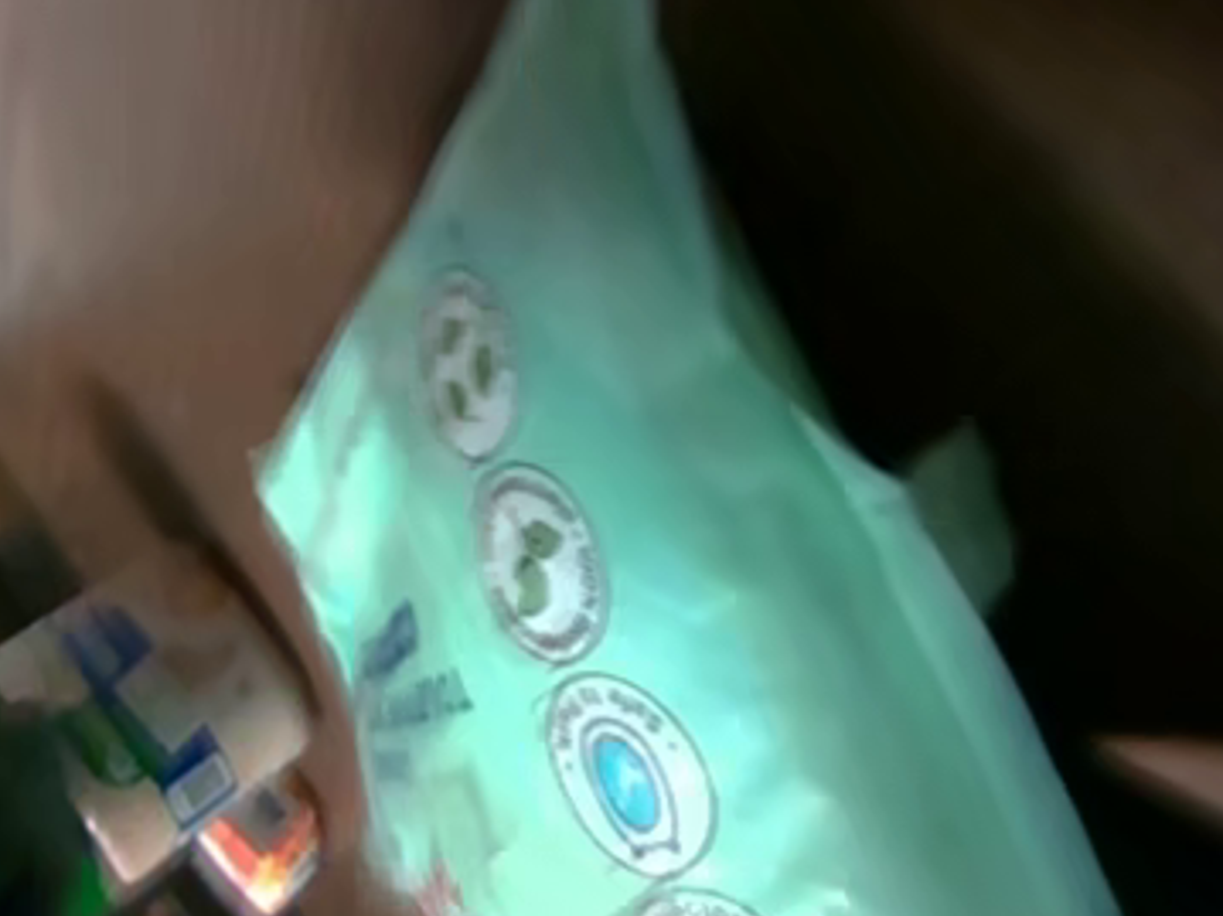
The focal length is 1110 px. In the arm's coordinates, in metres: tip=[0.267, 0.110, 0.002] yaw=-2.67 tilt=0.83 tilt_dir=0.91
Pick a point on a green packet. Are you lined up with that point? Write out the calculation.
Green packet: at (703, 652)
Where the gripper would land if lowered vertically: (681, 610)
Gap right in the image ~ 0.014 m
Gap up in the image ~ 0.029 m (measured parallel to the ground, though from here the point appears below the landing spot)
Image right, in the arm's axes = (cos(yaw), sin(yaw)) = (cos(-2.67), sin(-2.67)) = (-0.891, -0.454)
Image up, in the arm's axes = (-sin(yaw), cos(yaw)) = (0.454, -0.891)
Move = gap right * image right + gap up * image up = 0.014 * (-0.891, -0.454) + 0.029 * (0.454, -0.891) = (0.001, -0.032) m
Goal = tip + move = (0.267, 0.110) + (0.001, -0.032) = (0.268, 0.078) m
Length of the move = sqrt(0.001**2 + (-0.032)**2) = 0.032 m
Lined up (within 0.02 m)? 0.032 >= 0.02, so no
